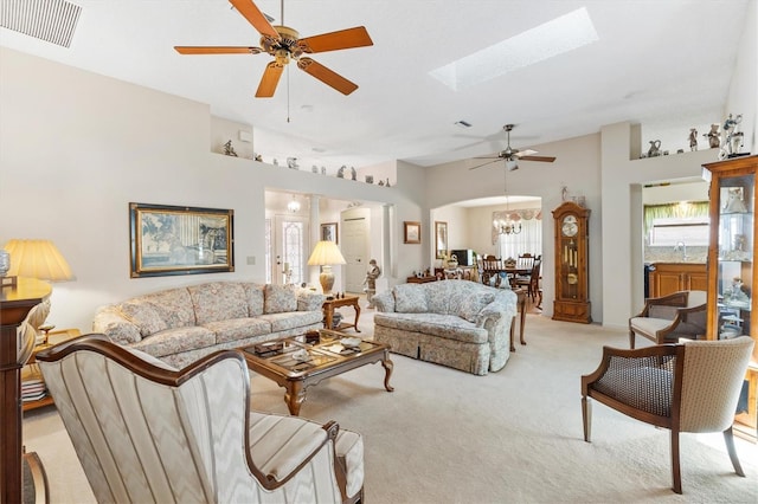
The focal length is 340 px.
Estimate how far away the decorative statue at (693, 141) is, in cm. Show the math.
Endpoints: (693, 127), (692, 151)
Physical size: about 32.7 cm
Size in pixels = sqrt((693 - 692)^2 + (151 - 127)^2) = 24 px
Distance = focal length * physical size / size in pixels = 340 * 32.7 / 24 = 463.3 cm
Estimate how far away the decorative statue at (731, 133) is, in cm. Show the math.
Endpoints: (730, 113), (727, 158)
Physical size: about 34.9 cm
Size in pixels = sqrt((730 - 727)^2 + (158 - 113)^2) = 45 px
Distance = focal length * physical size / size in pixels = 340 * 34.9 / 45 = 263.7 cm
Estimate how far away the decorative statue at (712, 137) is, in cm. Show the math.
Endpoints: (712, 123), (711, 148)
Physical size: about 30.9 cm
Size in pixels = sqrt((712 - 711)^2 + (148 - 123)^2) = 25 px
Distance = focal length * physical size / size in pixels = 340 * 30.9 / 25 = 420.2 cm
